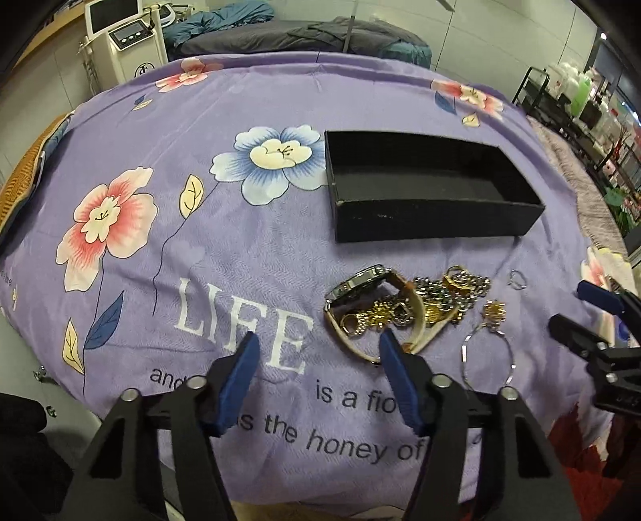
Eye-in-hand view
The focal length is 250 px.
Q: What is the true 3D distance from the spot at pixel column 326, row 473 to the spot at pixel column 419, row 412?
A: ~3.4 in
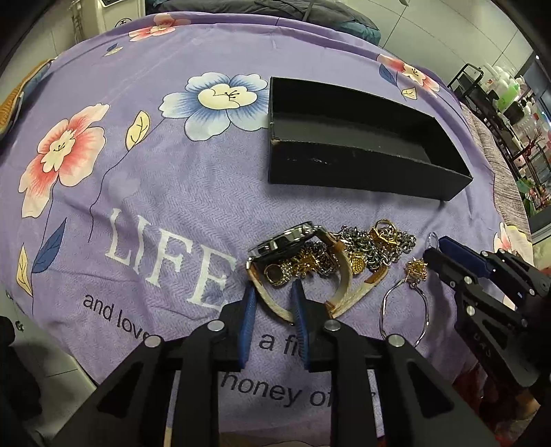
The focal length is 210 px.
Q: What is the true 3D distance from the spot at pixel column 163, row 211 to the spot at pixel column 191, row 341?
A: ~3.6 in
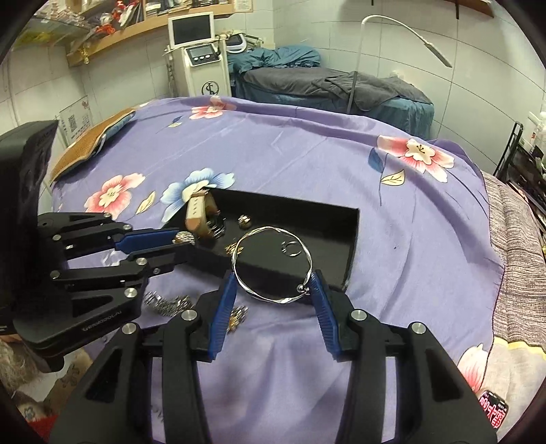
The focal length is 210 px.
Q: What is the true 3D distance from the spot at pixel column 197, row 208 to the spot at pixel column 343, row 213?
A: ~5.9 in
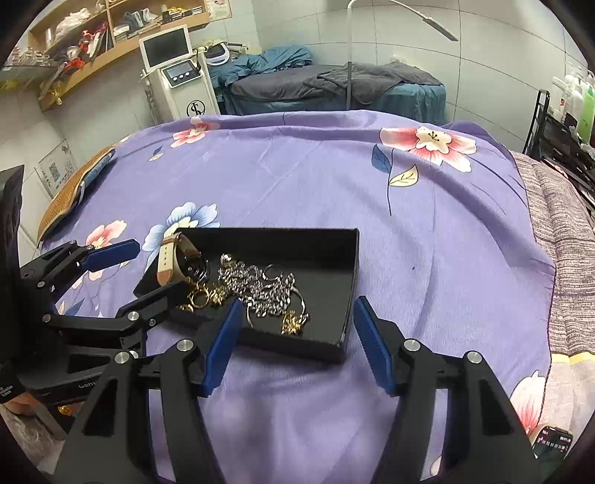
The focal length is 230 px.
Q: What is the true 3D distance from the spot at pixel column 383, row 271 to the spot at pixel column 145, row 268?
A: ~11.3 in
